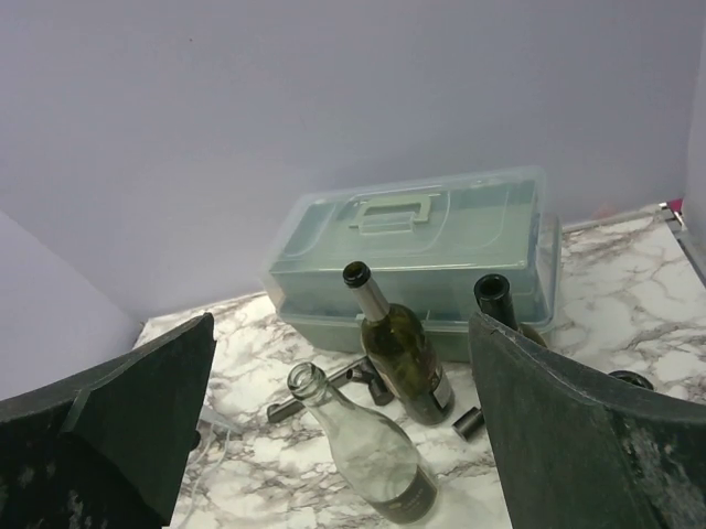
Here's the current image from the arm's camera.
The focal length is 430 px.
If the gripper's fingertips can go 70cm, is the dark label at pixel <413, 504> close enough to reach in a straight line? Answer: Yes.
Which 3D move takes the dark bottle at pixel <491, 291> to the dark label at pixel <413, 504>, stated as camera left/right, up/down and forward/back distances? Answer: Left 5.0cm, down 24.3cm, forward 11.4cm.
